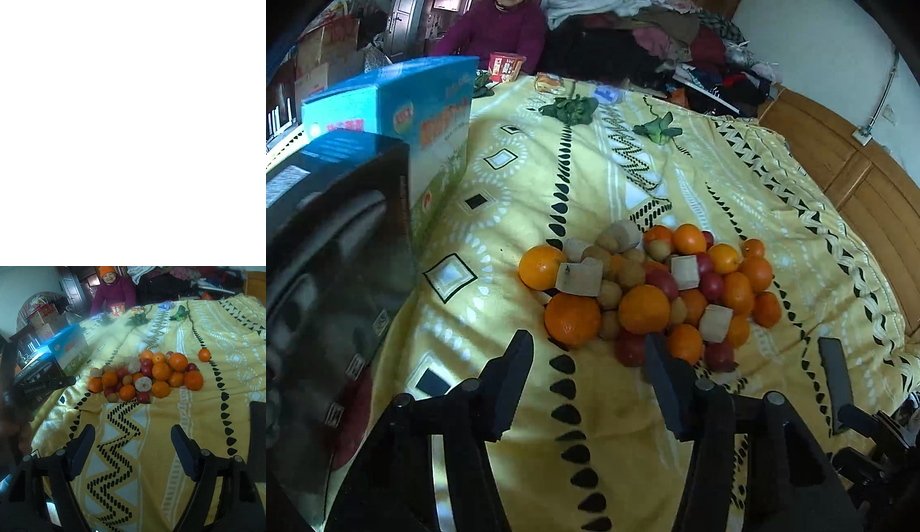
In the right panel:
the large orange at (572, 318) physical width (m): 0.041
